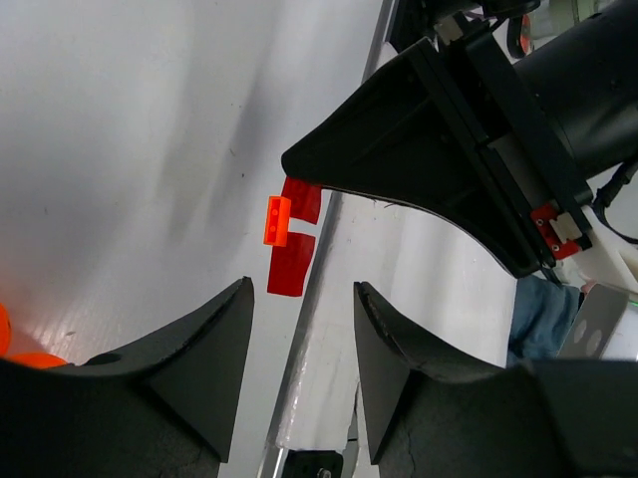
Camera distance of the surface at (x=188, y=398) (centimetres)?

7.9 cm.

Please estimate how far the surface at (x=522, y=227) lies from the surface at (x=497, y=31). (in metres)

0.714 m.

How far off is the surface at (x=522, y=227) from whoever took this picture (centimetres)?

13.9 cm.

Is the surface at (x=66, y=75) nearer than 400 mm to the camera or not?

Yes.

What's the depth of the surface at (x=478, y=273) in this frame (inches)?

25.7 in.

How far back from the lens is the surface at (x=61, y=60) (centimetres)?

19.4 cm.

